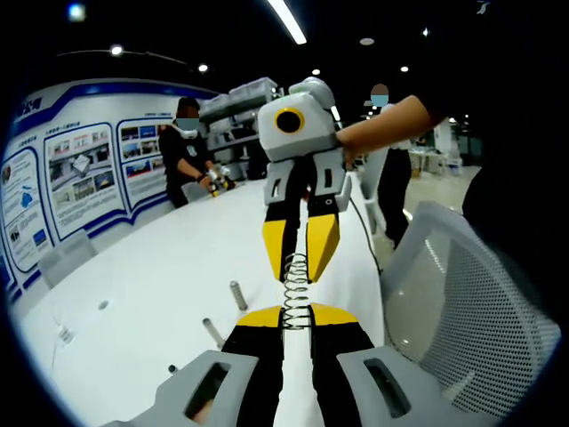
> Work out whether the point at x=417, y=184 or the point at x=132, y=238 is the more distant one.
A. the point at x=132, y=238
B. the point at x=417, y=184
B. the point at x=417, y=184
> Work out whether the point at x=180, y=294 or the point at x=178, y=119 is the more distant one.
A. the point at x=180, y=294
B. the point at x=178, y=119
B. the point at x=178, y=119
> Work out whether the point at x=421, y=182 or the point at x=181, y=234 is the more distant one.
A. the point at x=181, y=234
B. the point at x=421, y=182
B. the point at x=421, y=182
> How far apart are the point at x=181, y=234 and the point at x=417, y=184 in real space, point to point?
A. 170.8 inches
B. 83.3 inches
A. 170.8 inches
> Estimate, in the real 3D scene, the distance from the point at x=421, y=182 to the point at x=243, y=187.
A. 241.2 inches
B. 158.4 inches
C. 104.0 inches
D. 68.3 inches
B. 158.4 inches
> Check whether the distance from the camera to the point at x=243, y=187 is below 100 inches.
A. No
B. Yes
B. Yes
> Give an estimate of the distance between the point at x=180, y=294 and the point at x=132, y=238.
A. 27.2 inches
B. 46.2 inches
A. 27.2 inches
